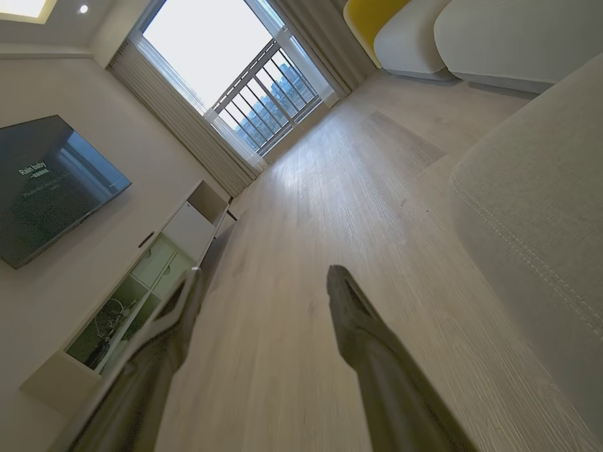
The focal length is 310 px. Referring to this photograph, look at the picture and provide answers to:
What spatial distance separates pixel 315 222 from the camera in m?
1.583

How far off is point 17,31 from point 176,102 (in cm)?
144.6

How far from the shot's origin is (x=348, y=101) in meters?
3.067

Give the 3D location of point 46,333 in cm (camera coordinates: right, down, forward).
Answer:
(-116.7, 49.9, 128.0)

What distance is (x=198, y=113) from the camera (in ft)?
10.846

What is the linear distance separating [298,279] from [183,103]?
2824 millimetres

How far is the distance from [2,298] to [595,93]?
1.882 metres

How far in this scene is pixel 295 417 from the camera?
2.603 ft

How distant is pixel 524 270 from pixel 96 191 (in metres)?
2.224

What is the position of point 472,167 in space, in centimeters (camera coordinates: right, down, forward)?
(21.4, -7.4, 41.9)

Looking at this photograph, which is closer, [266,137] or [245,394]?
[245,394]

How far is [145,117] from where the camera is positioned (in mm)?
3112

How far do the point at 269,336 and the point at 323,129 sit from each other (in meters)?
2.278

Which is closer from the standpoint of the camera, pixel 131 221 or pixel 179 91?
pixel 131 221

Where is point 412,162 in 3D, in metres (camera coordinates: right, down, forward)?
(0.444, -0.255, 1.325)

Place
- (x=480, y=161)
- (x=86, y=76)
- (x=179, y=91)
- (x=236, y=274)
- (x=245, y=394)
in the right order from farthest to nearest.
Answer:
(x=179, y=91) → (x=86, y=76) → (x=236, y=274) → (x=245, y=394) → (x=480, y=161)

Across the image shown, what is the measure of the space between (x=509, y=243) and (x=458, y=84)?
4.969 ft

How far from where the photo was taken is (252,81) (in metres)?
3.362

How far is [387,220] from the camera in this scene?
1157 millimetres

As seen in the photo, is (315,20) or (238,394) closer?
(238,394)

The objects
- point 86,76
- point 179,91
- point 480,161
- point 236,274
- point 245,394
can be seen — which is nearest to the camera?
point 480,161

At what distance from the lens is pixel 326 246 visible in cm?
133.1

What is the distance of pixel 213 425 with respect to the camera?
986 mm
